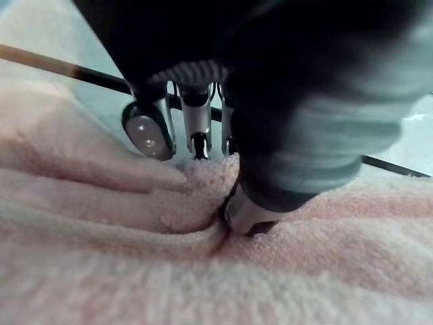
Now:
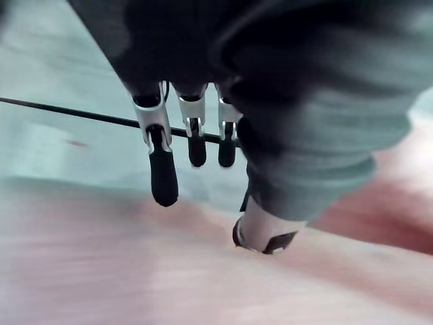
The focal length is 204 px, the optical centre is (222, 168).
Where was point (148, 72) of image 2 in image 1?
on the gripper
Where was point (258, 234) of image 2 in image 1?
on the gripper
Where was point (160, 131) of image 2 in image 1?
moved
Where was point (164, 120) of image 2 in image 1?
moved
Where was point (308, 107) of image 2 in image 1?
on the gripper
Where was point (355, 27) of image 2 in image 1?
on the gripper
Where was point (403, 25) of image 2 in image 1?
on the gripper
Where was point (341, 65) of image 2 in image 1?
on the gripper
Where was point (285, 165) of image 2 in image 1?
on the gripper
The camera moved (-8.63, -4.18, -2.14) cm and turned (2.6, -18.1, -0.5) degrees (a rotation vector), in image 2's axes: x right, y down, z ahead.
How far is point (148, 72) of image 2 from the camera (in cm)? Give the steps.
Match in image 1: it moves with the camera, so can't triangulate
Depth ≈ 7.5 cm
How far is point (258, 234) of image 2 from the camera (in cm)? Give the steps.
Match in image 1: it moves with the camera, so can't triangulate
Depth ≈ 9.4 cm
